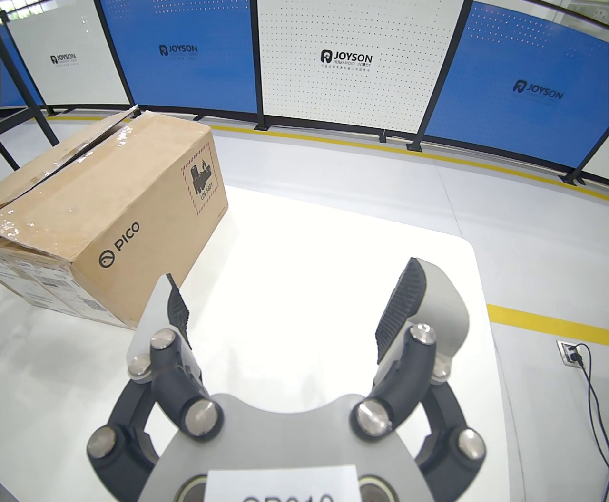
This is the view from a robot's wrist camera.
What's the distance to the box at pixel (105, 205) from the camera position, in metres?
0.25

What's the distance to point (316, 126) from the camera position, in metres?
2.23

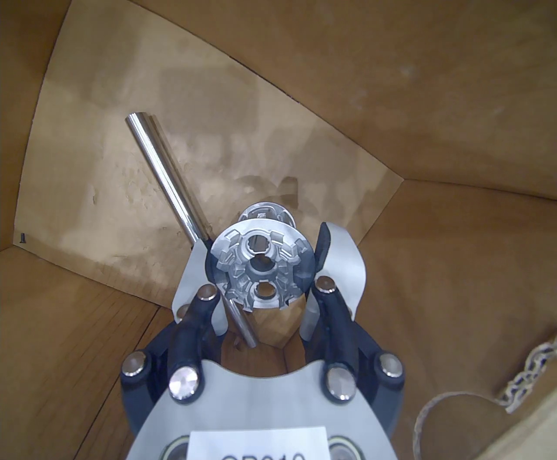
What's the distance to the grey cast metal hub at pixel (260, 271) from the camera position, in metres?
0.13

What's the distance to the polished steel rod at pixel (162, 170) from the camera position, in metres?
0.16

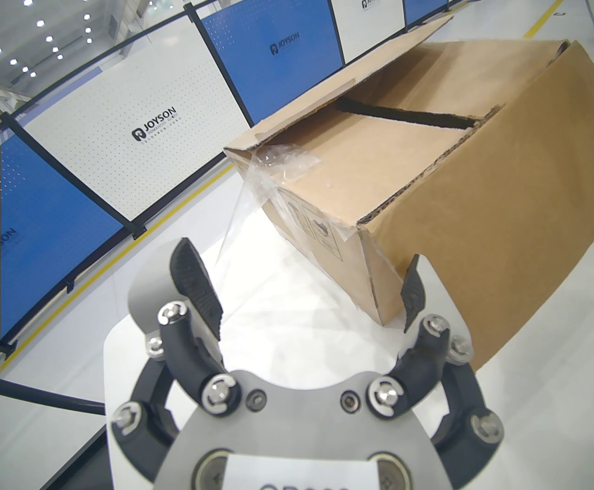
What's the distance to the box at pixel (417, 185) from the camera position, in metres?
0.12

What's the distance to point (193, 150) from the camera position, in metres?
2.04

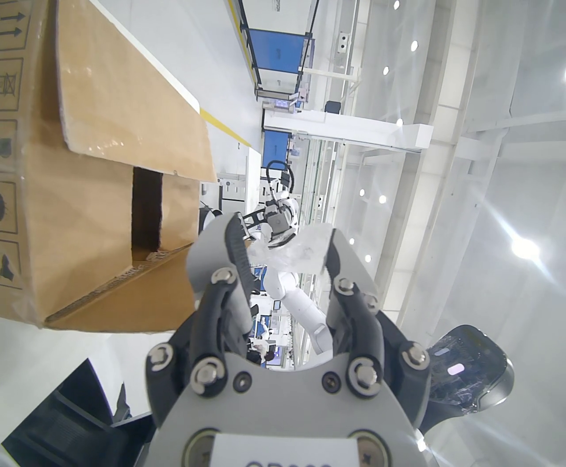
What's the distance to point (89, 130) from the camera position, in metres?
0.13

What's the distance to point (368, 329) from the camera position, in metres?
0.07

